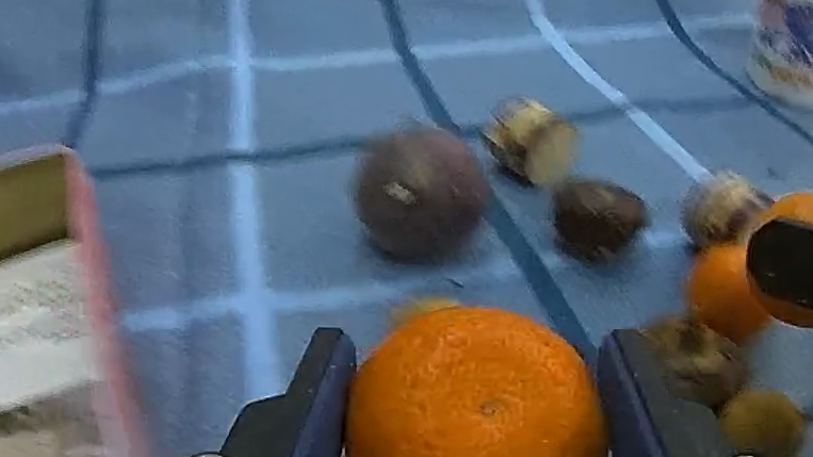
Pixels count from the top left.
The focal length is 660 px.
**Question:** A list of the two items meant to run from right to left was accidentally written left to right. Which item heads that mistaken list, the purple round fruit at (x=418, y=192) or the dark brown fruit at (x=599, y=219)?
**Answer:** The purple round fruit.

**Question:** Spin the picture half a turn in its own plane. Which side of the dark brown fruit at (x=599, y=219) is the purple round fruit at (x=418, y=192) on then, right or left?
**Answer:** Right.

